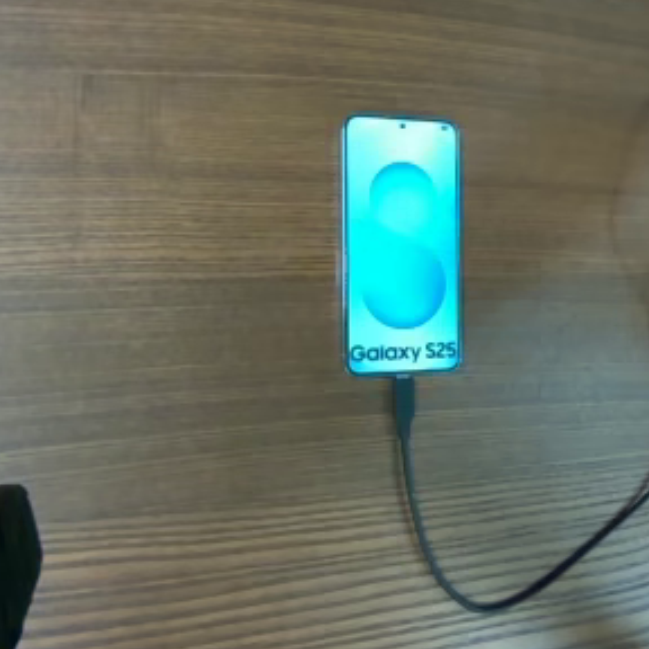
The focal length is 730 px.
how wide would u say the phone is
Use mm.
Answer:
Somewhere near 68 mm.
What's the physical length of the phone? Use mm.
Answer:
Best guess, 145 mm.
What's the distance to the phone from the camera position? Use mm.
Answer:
Maybe 419 mm.
